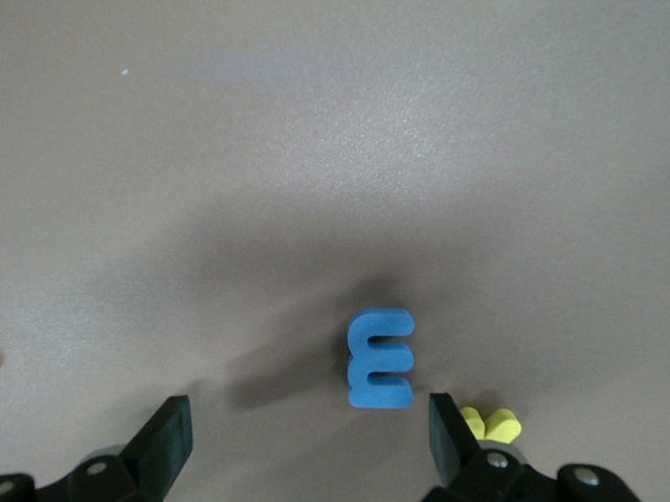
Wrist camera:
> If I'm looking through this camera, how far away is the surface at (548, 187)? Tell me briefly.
The distance between the lens and the surface at (548, 187) is 5.7 in.
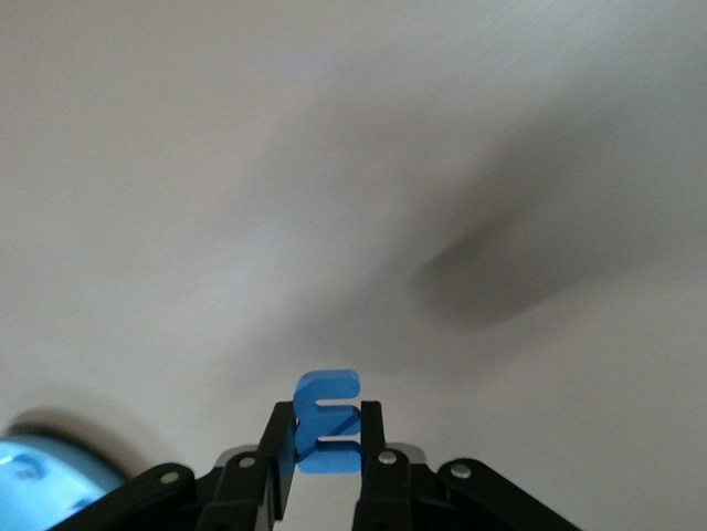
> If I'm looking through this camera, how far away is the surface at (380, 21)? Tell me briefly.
The distance between the lens and the surface at (380, 21) is 6.0 in.
